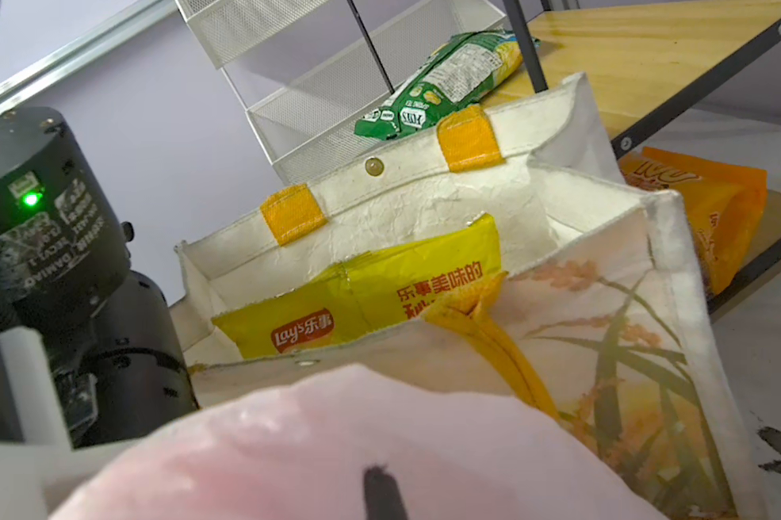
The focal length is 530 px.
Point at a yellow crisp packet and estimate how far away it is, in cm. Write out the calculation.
Location: (346, 306)
Endpoints: (231, 340), (500, 248)
Apparent size = sqrt((500 - 231)^2 + (340 - 248)^2) = 284 px
Physical size: about 16.6 cm
Distance = focal length * physical size / apparent size = 530 * 16.6 / 284 = 31.0 cm
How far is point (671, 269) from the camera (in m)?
0.200
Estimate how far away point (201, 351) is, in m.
0.330
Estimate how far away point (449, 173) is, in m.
0.355
